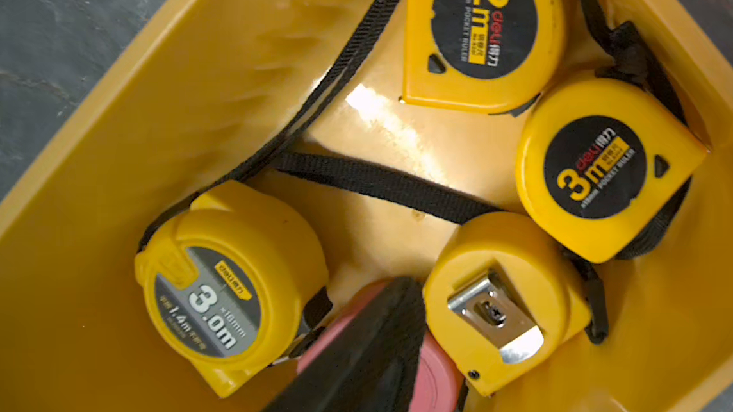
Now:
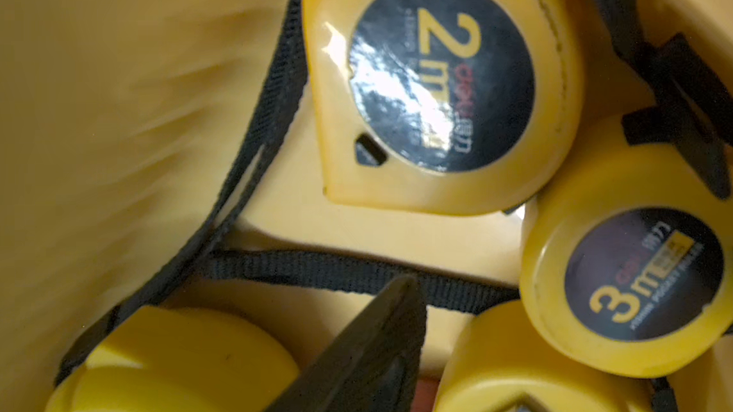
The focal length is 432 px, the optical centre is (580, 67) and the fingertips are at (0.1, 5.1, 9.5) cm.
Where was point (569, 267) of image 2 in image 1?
[548, 150]
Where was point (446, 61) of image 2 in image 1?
[488, 9]
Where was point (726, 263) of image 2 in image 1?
[648, 168]
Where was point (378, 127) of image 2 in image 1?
[443, 49]
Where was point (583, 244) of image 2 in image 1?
[558, 136]
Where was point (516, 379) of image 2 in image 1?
[491, 250]
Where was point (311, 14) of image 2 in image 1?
out of view
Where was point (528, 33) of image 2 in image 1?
out of view
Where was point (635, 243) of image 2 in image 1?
[591, 140]
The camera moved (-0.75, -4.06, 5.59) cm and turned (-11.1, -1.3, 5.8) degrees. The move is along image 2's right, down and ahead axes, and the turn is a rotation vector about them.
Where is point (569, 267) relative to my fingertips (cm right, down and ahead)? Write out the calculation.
Match in image 1: (548, 150)
Lens distortion: small
With the camera's turn undone = (548, 150) rotated by (11.1, 1.3, -5.8) degrees = (563, 68)
Disparity in y = 68 - 267 = -199 px
Pixels from centre = 68 - 67 = 1 px
Depth = (focal length × move down - pixels from centre × move ahead) / disparity = (432 × (-4.06) - 1 × 5.59) / (-199) = (-1753.92 - 5.59) / (-199) = -1759.51 / (-199) = 8.8 cm
Right of the camera ≈ -0.2 cm
Down from the camera ≈ 3.8 cm
From the fingertips = (right, down, depth) - fingertips = (-0.2, 3.8, 8.8) - (0.1, 5.1, 9.5) = (-0.3, -1.3, -0.7) cm
Would closing now pinch that exact spot? maybe
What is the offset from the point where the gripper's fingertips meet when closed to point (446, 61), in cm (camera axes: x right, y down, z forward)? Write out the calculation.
Match in image 1: (488, 9)
Lens distortion: small
With the camera's turn undone = (488, 9) rotated by (11.1, 1.3, -5.8) degrees = (484, -69)
Disparity in y = -69 - 61 = -130 px
Pixels from centre = -69 - 67 = -136 px
Depth = (focal length × move down - pixels from centre × move ahead) / disparity = (432 × (-4.06) - (-136) × 5.59) / (-130) = (-1753.92 - (-760.24)) / (-130) = -993.68 / (-130) = 7.6 cm
Right of the camera = (x - centre x) × depth / focal length = (446 - 580) × 7.6 / 432 = -2.4 cm
Down from the camera = (y - centre y) × depth / focal length = (61 - 67) × 7.6 / 432 = -0.1 cm
From the fingertips = (right, down, depth) - fingertips = (-2.4, -0.1, 7.6) - (0.1, 5.1, 9.5) = (-2.5, -5.2, -1.9) cm
Would closing now pinch that exact spot? no
